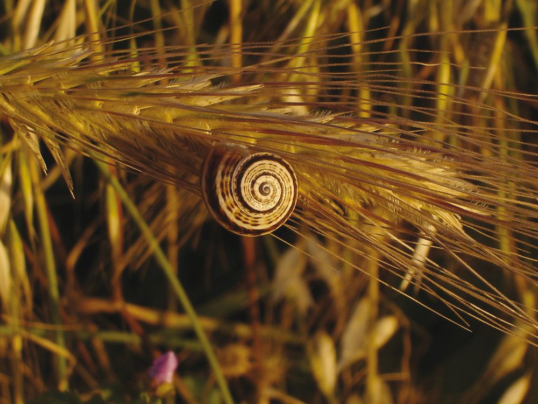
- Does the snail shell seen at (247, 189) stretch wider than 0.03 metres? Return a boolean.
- false
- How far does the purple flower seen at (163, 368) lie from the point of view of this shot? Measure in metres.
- 0.179 metres
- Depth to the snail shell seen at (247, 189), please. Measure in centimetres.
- 14.5 centimetres
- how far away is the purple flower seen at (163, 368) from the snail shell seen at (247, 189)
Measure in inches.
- 2.0 inches
